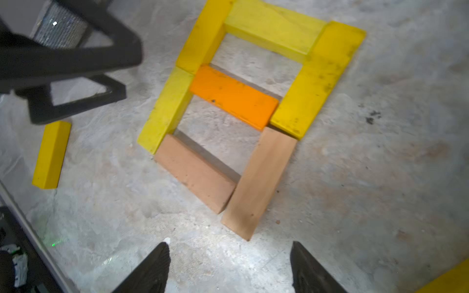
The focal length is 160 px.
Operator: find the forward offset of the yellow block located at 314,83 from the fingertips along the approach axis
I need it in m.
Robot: 0.087
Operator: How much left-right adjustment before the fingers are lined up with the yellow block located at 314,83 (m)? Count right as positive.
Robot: 0.072
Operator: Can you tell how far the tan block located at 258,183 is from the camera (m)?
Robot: 0.144
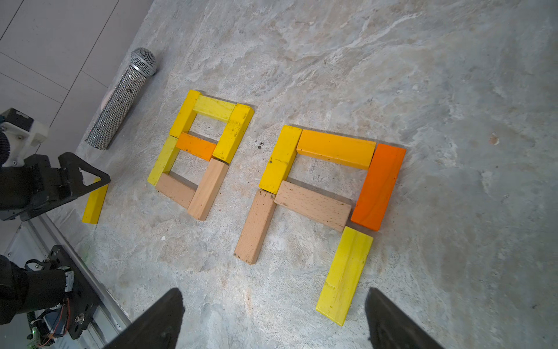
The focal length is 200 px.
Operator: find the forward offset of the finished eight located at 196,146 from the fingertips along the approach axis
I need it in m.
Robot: 0.265
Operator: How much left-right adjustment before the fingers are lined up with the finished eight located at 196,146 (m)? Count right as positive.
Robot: -0.130
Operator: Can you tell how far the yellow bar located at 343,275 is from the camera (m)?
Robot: 0.208
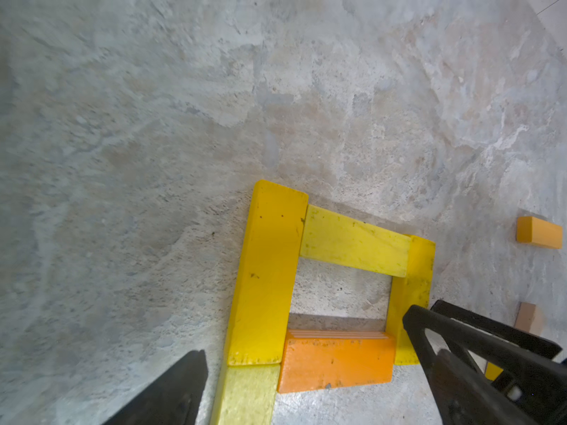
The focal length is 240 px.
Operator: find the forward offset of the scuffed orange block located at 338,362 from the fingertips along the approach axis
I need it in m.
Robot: 0.031
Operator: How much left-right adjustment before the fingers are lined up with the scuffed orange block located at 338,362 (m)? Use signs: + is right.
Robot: 0.012
